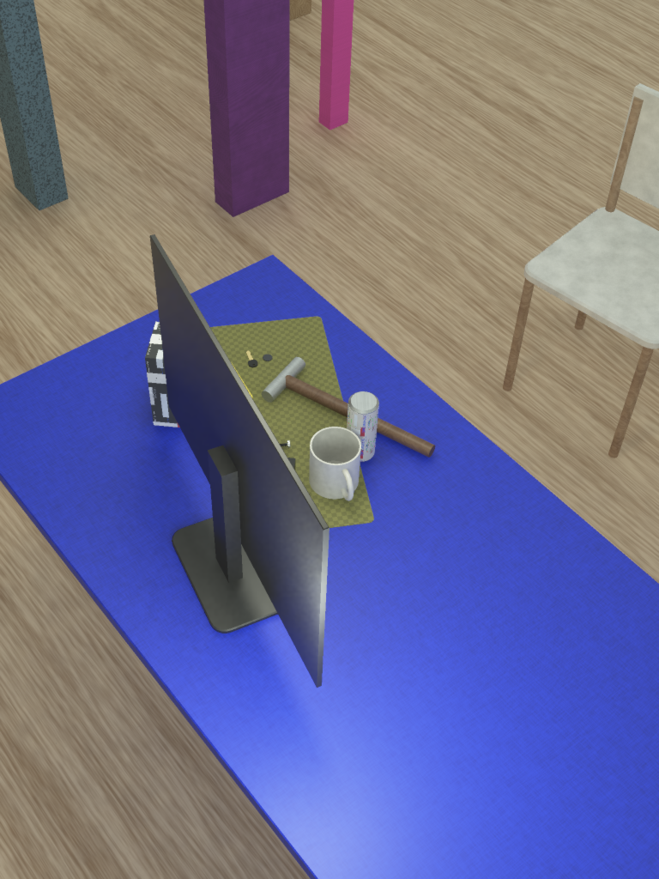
Is the gap between the camera and the hammer at (337,405) smaller than 400 cm? Return JSON. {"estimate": true}
How much larger is the depth of the mug at (335,451) than that of the monitor at (239,488)? (Unit: centimeters) No need to be exact. Return JSON. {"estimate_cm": 34}
Measure the mug at (335,451) to point (365,447), straight line. (Unit: centimeters) No need to be exact. Return JSON. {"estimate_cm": 5}
How far is the can at (364,421) from where the picture was taken? (Unit: centimeters) No need to be exact. Return JSON. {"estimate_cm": 193}
Estimate depth: point (524,95). (Unit: centimeters) No need to be exact. Return JSON. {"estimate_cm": 449}
